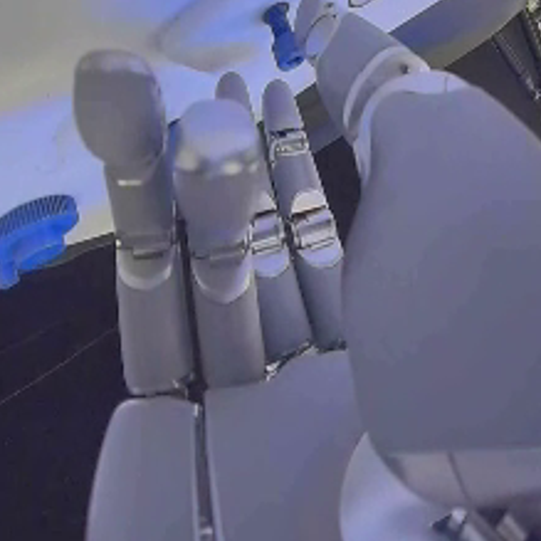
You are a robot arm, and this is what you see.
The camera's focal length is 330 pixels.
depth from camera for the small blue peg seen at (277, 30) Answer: Maybe 11.6 centimetres.
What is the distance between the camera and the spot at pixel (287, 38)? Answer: About 11.4 centimetres from the camera.
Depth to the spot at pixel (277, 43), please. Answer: Close to 11.6 centimetres.
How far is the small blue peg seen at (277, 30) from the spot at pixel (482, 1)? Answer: ~28.6 centimetres
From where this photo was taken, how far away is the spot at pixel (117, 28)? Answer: It's about 9.3 centimetres away.
